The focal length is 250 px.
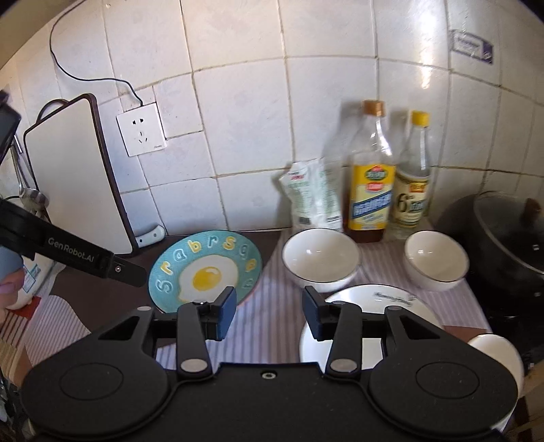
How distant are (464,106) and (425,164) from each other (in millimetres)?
172

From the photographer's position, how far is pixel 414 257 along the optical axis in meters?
0.382

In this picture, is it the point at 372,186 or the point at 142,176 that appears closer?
the point at 372,186

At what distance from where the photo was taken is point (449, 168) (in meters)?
0.423

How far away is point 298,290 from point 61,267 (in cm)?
62.1

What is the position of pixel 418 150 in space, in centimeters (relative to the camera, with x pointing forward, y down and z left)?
(36.0, -14.6, -26.0)

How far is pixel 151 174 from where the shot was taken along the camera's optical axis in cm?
46.9

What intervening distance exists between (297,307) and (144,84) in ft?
1.515

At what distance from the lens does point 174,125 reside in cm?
40.4

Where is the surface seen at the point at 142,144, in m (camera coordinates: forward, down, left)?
(0.419, -0.175, 0.241)

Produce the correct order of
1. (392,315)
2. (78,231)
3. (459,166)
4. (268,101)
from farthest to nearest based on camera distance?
(78,231) → (459,166) → (268,101) → (392,315)

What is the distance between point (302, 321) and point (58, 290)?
56.9 cm

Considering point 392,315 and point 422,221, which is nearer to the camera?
point 392,315

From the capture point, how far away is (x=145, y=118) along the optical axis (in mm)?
387

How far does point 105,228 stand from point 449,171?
770mm

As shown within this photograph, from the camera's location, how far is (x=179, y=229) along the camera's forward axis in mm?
558

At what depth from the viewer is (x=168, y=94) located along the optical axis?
364 mm

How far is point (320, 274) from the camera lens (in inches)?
16.08

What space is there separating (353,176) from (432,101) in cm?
22.4

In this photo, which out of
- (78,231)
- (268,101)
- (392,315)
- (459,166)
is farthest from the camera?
(78,231)

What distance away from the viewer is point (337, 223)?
467 millimetres

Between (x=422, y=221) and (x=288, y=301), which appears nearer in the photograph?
(x=288, y=301)

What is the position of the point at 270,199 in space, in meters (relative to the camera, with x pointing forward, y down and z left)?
(0.502, -0.071, -0.005)
